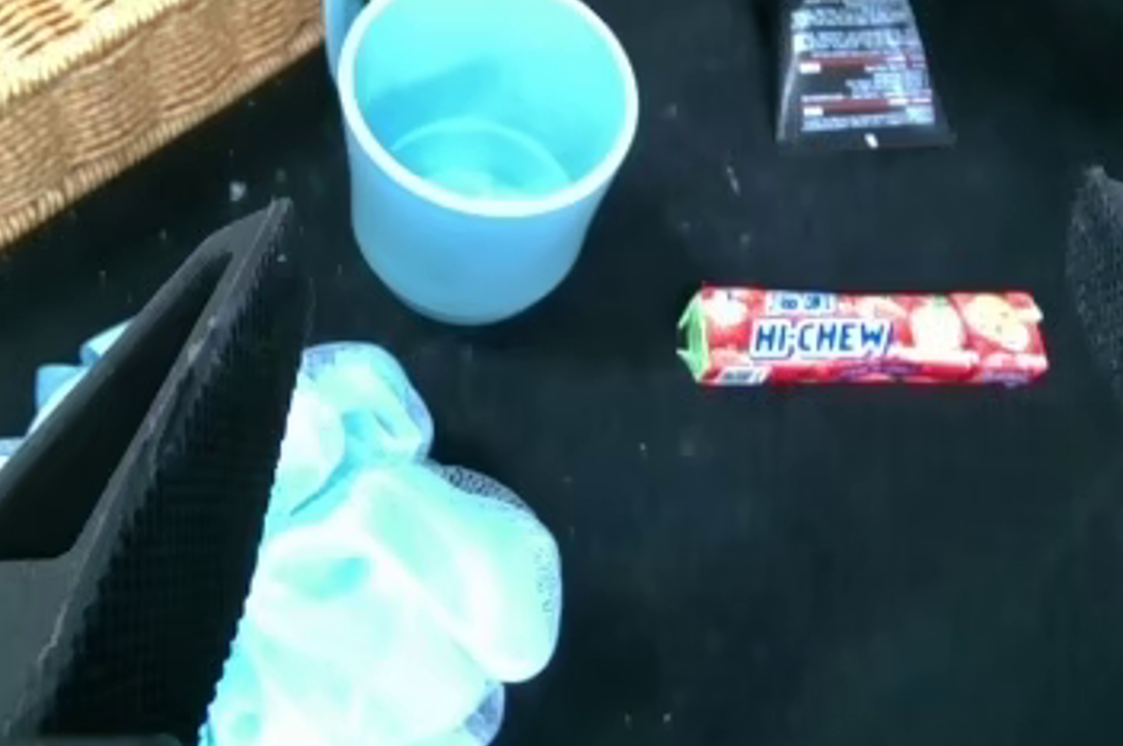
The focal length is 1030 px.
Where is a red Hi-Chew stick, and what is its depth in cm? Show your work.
Position in the image: (764, 333)
Endpoints: (681, 336), (1041, 336)
Size in pixels = 1041 − 681 = 360 px
True size ≈ 12.9 cm
Distance = focal length × true size ÷ size in pixels = 1030 × 12.9 ÷ 360 = 36.9 cm
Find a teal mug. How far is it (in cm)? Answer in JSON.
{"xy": [480, 68], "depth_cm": 31.8}
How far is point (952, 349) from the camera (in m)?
0.353
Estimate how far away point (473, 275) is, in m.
0.295
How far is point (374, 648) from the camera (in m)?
0.211
